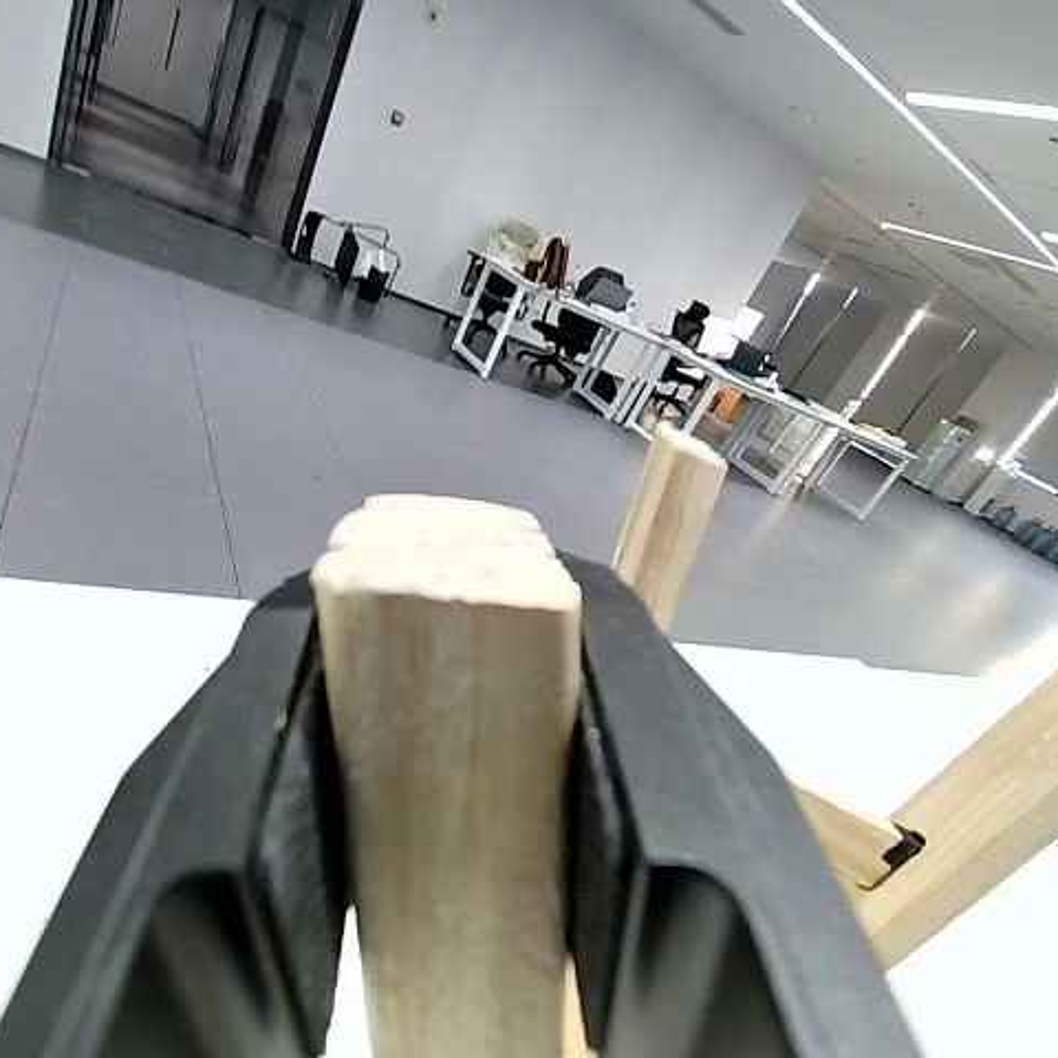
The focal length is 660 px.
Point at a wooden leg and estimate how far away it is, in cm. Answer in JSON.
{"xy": [446, 596], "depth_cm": 6.0}
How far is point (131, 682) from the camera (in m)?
0.34
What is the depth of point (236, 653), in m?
0.07
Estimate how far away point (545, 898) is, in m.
0.07
